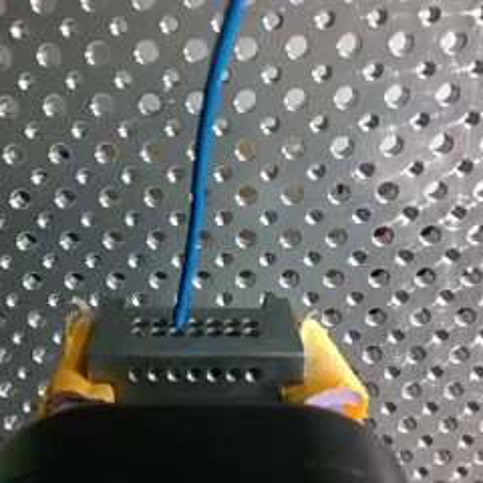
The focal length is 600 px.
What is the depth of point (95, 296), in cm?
28.9
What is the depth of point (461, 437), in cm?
30.5
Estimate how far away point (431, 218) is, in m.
0.264
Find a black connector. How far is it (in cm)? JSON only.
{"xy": [196, 375], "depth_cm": 12.6}
